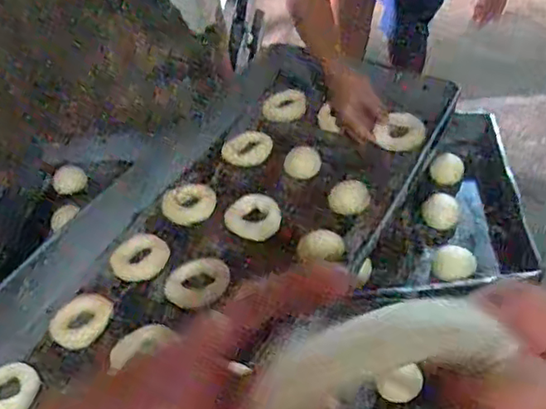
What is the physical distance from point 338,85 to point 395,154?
6.42 inches

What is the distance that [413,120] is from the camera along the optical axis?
96.7 centimetres

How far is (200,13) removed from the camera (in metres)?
1.026

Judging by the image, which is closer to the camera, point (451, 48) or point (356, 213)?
point (356, 213)

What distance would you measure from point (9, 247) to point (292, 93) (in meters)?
0.642

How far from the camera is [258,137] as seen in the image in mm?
987

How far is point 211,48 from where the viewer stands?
105.1 cm

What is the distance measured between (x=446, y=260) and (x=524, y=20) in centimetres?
122.8

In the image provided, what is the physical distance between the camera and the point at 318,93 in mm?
1034

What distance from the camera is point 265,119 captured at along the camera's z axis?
1.042 meters

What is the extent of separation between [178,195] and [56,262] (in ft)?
0.666

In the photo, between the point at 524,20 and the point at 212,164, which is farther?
the point at 524,20

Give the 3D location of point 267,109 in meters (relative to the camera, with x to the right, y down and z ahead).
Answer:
(-0.010, -0.162, 1.042)

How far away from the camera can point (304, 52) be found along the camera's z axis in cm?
103.9

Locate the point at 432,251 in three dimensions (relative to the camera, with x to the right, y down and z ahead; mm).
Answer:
(238, 70, 896)

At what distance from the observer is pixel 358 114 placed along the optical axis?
39.61 inches

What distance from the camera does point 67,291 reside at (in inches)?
32.44

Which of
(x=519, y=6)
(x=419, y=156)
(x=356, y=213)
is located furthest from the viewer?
(x=519, y=6)

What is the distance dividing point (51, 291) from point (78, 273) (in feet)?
0.157

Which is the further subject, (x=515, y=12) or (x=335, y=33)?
(x=515, y=12)

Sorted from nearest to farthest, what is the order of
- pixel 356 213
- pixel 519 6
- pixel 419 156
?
pixel 356 213 < pixel 419 156 < pixel 519 6

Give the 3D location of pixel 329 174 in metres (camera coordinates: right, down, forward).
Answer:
(0.092, -0.049, 0.990)

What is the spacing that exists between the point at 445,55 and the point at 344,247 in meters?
1.297
